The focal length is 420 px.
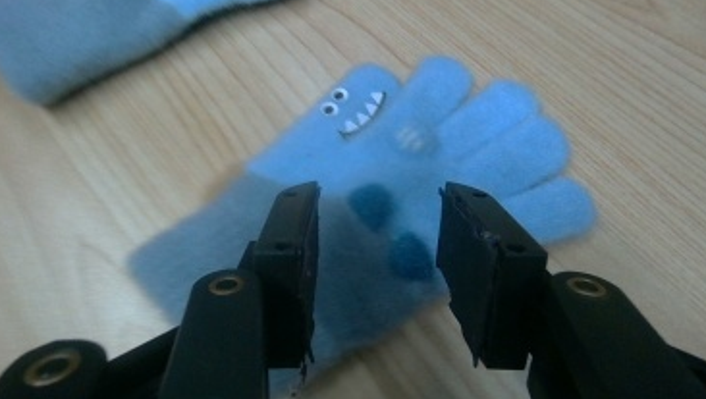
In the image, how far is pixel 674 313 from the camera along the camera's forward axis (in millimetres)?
123

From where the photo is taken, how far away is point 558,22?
0.168 metres

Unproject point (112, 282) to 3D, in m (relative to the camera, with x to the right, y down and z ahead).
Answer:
(-0.073, 0.025, 0.125)

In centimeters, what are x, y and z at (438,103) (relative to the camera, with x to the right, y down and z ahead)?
(3.0, -3.4, 15.1)

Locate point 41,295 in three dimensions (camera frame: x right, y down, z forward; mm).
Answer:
(-95, 29, 123)

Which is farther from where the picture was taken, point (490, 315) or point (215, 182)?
point (215, 182)

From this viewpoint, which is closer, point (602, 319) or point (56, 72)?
point (602, 319)

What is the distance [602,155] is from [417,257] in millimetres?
74

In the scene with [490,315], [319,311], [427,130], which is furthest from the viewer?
[427,130]

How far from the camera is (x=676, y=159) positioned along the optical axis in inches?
5.66

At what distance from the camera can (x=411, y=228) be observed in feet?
0.434

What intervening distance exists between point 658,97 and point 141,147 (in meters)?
0.185

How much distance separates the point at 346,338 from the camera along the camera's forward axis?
0.119 m

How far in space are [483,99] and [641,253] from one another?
70 millimetres

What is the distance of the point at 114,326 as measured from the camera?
0.120m

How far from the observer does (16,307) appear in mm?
122

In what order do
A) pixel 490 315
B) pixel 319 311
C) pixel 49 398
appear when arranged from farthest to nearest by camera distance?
1. pixel 319 311
2. pixel 490 315
3. pixel 49 398

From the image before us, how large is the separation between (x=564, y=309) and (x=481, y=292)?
0.051 feet

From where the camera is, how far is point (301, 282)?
7.4 centimetres

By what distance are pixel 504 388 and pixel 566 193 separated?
0.064m

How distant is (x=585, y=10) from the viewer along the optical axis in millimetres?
171

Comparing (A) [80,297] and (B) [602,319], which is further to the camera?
(A) [80,297]

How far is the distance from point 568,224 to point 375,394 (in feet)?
0.257
